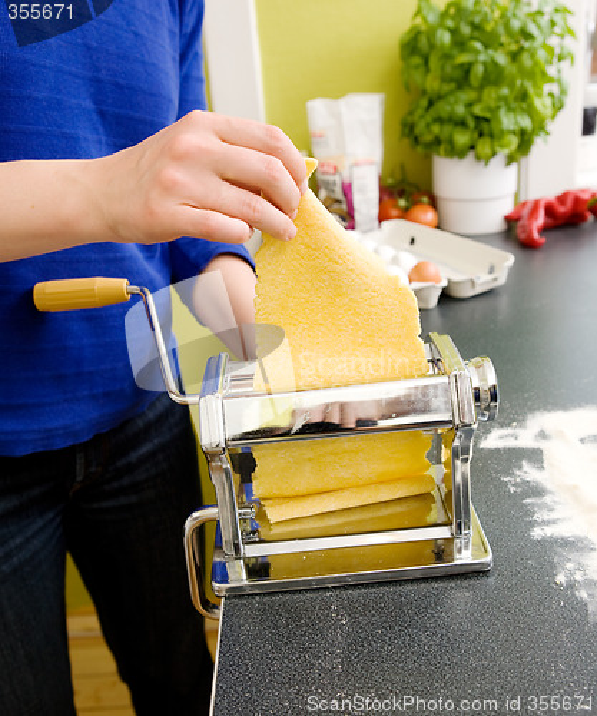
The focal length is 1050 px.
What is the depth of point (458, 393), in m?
0.763
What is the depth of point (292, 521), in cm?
81.4
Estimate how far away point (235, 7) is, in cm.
152.0
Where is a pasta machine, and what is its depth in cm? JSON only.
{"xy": [289, 421], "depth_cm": 76.1}
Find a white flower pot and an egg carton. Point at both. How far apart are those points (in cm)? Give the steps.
White flower pot: at (474, 194), depth ≈ 151.7 cm
Egg carton: at (443, 252), depth ≈ 140.8 cm
Offset in the image plane ≈ 11.3 cm
Depth offset = 151.7 - 140.8 = 10.9 cm
Distance = sqrt(offset in the image plane^2 + depth offset^2) = sqrt(11.3^2 + 10.9^2) = 15.7 cm
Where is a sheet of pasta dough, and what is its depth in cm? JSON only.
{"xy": [334, 352], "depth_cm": 78.5}
